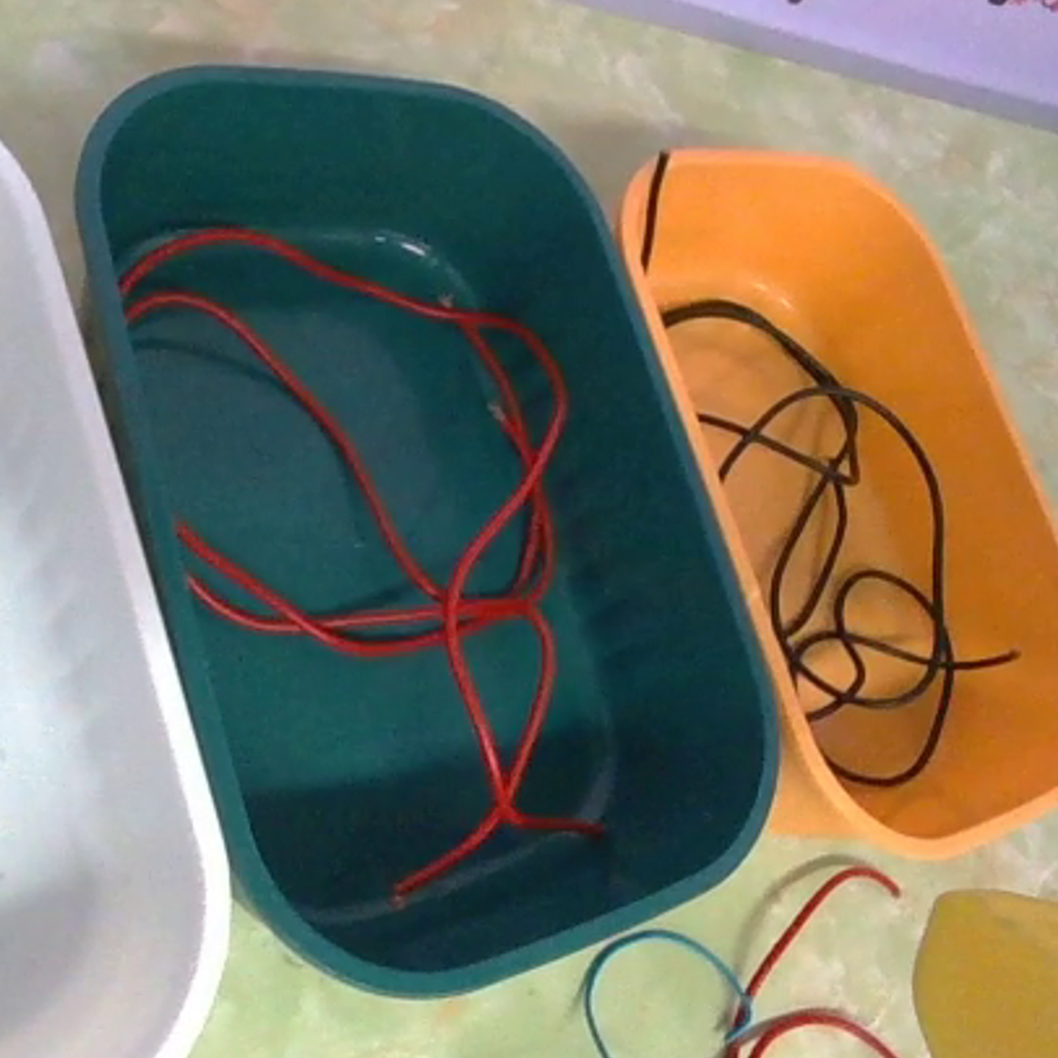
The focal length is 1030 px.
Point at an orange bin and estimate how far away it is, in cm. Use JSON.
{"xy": [798, 238], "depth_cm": 41.4}
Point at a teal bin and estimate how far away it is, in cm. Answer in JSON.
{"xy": [415, 186], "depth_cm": 33.6}
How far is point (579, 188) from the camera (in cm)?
32.1
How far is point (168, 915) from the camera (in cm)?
22.1
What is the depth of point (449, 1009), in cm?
29.1
